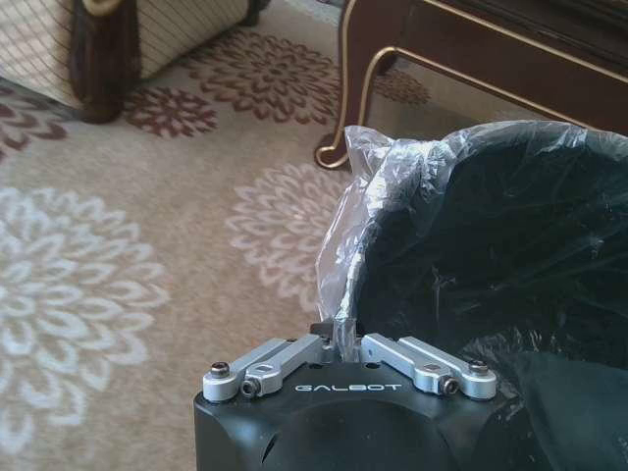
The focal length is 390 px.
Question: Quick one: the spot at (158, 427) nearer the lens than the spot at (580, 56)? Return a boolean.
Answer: True

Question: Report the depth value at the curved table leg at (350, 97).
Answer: About 82.4 cm.

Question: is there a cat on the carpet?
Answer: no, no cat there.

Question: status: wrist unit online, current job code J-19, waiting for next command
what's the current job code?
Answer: the current job code is J-19.

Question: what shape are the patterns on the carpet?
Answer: they're shaped like round flowers with lots of petals.

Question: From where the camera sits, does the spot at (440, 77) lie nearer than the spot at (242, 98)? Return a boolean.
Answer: False

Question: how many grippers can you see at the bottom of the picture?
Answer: there's one gripper.

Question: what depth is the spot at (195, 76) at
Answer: About 107.9 cm.

